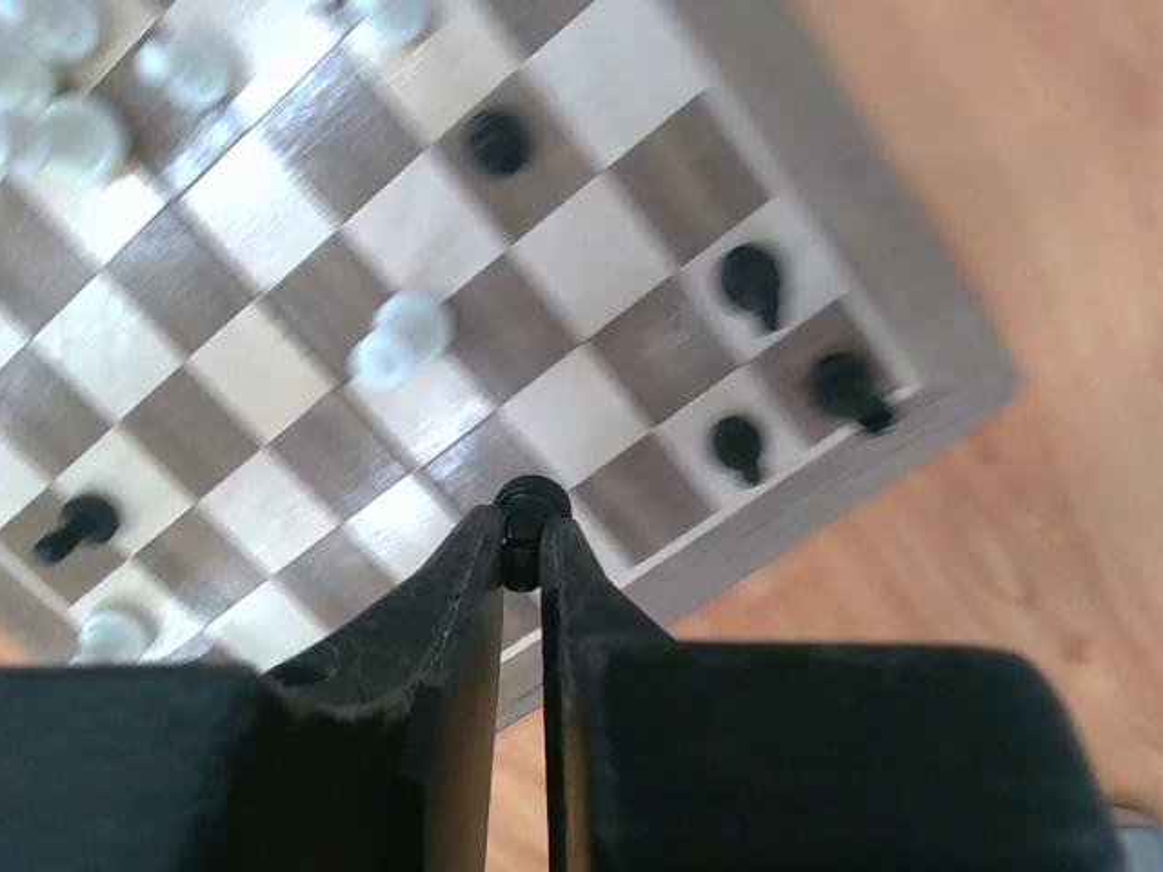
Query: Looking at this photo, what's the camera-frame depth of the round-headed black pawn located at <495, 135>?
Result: ~180mm.
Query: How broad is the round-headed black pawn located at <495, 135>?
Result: ~14mm.
